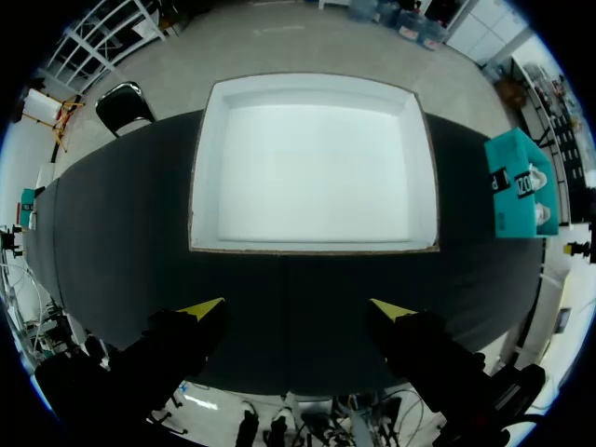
the empty white box at [312, 163] z-depth (cm): 34.8
depth at pixel [358, 316] (cm): 34.9
pixel [322, 382] distance to camera (cm): 34.9
pixel [443, 223] distance from viewpoint (cm): 34.9
